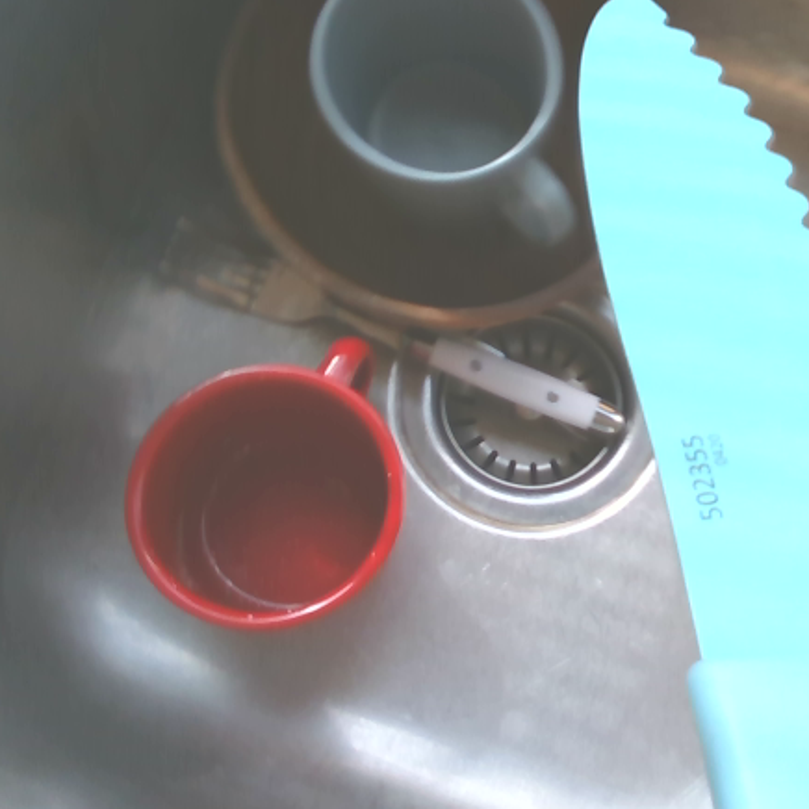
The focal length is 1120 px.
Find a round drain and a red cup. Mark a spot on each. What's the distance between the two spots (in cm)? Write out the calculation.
Round drain: pixel (527, 431), depth: about 47.9 cm
Red cup: pixel (268, 494), depth: about 44.9 cm
Difference across the image: about 10.5 cm
Depth difference = 47.9 - 44.9 = 3.0 cm
Total distance = sqrt(difference across the image^2 + depth difference^2) = sqrt(10.5^2 + 3.0^2) = 10.9 cm
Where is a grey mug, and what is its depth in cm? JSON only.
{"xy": [438, 69], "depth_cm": 46.5}
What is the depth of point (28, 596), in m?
0.414
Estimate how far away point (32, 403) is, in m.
0.427
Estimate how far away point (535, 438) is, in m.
0.479
